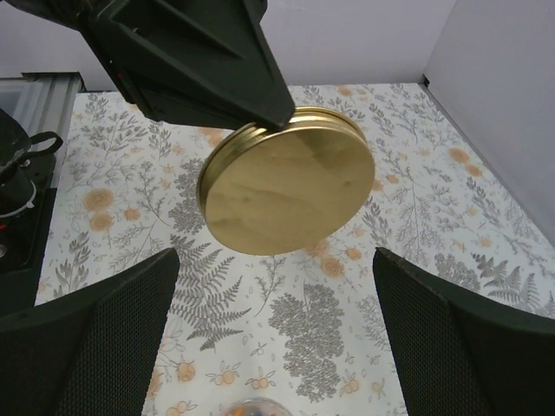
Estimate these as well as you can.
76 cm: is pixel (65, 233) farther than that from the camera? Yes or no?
No
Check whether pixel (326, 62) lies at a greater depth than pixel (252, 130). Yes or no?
Yes
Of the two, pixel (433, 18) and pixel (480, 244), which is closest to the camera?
pixel (480, 244)
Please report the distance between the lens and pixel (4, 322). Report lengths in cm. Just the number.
7.0
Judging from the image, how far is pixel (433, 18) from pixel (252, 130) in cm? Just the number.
75.2
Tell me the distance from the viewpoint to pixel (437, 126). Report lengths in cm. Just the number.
67.1
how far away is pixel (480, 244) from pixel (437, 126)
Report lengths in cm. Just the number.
27.9
